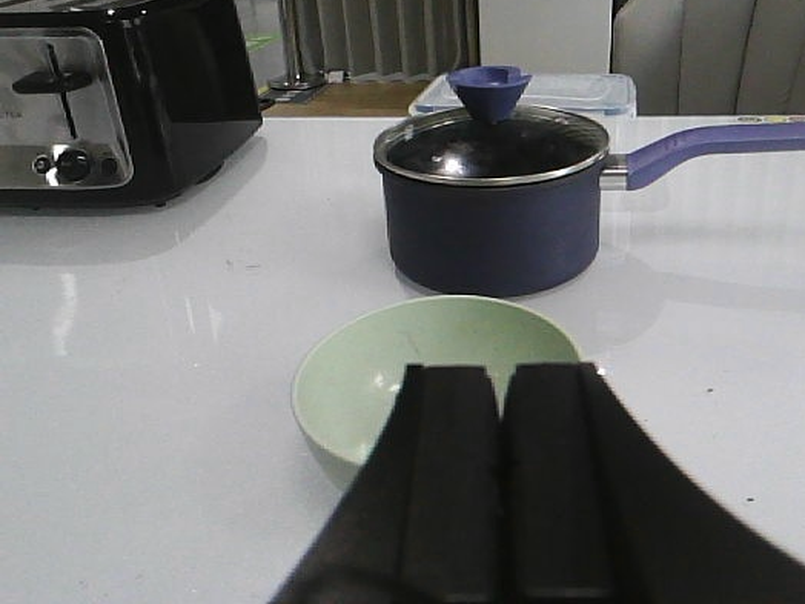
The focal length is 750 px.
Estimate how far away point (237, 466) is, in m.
0.384
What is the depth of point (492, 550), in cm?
7.8
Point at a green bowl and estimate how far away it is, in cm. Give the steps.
Position in the image: (346, 381)
Opposite edges: (302, 428), (529, 309)
Size in the image = √((529 − 302)² + (428 − 309)²) = 256 px
Physical size ≈ 12.8 cm
Distance from the camera = focal length × physical size ÷ size in the image = 750 × 12.8 ÷ 256 = 37.5 cm
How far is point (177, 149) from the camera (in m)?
0.678
